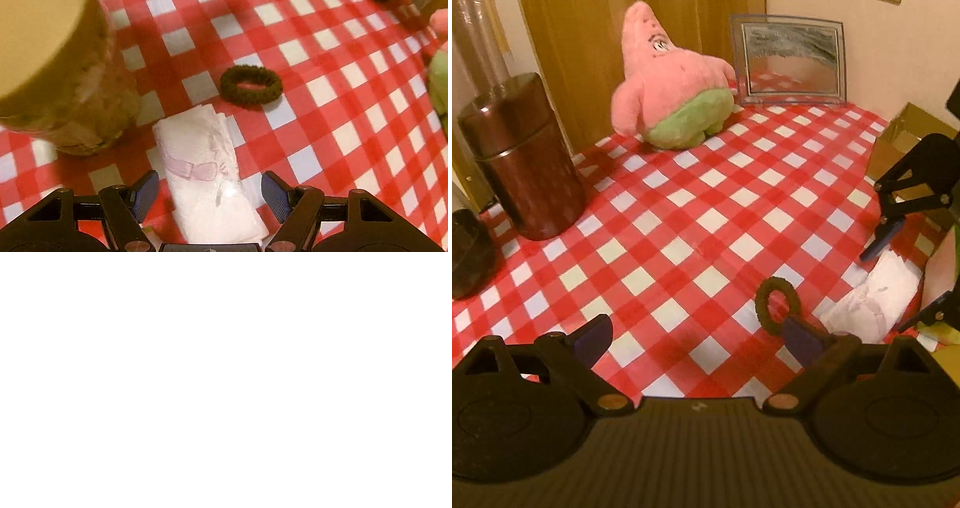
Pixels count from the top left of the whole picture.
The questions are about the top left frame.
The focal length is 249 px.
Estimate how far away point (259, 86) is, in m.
0.223
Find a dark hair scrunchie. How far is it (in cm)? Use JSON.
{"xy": [251, 85], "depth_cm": 22.4}
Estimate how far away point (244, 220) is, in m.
0.159
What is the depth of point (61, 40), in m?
0.082
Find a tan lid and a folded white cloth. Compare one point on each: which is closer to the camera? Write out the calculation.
Tan lid: at (41, 53), depth ≈ 7.7 cm
Folded white cloth: at (210, 182), depth ≈ 17.0 cm
Depths: 7.7 < 17.0
Closer: tan lid
